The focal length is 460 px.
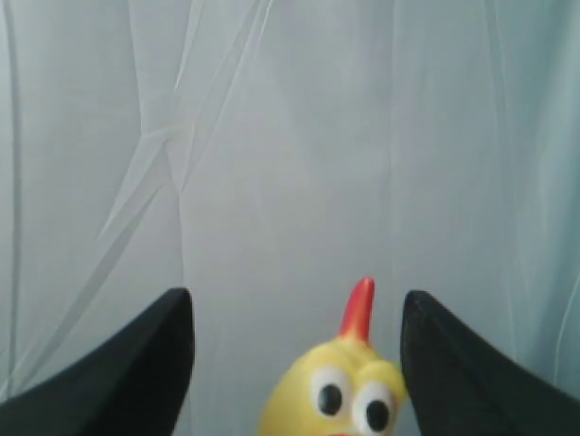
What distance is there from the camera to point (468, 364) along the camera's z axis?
83 mm

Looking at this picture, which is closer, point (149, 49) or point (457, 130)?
point (149, 49)

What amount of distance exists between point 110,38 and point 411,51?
13.23 inches

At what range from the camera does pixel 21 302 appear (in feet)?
1.242

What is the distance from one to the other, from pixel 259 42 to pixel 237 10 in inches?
1.36

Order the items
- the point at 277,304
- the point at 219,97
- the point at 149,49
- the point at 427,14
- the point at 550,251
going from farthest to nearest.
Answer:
the point at 550,251 > the point at 427,14 > the point at 277,304 > the point at 219,97 > the point at 149,49

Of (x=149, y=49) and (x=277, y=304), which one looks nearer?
(x=149, y=49)

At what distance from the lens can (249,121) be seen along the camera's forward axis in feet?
1.475

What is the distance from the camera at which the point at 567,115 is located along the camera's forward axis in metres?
0.696

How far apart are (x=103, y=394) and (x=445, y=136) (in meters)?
0.575

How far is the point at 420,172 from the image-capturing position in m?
0.572

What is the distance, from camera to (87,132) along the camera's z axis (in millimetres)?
376

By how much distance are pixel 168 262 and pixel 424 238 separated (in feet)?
1.056

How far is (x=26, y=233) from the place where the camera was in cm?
36.9

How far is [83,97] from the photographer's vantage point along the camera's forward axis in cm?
37.0

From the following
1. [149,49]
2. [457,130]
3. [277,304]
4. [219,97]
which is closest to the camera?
[149,49]

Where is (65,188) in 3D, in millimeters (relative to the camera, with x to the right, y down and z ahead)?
(-179, -24, 375)

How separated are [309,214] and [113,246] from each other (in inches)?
7.85

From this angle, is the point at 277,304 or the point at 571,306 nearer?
the point at 277,304

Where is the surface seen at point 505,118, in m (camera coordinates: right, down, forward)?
(0.296, -0.137, 0.636)

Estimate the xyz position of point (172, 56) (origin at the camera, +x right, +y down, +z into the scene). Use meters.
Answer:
(-0.102, -0.140, 0.402)

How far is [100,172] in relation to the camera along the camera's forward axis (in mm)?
387

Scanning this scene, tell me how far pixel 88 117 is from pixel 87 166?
40 millimetres
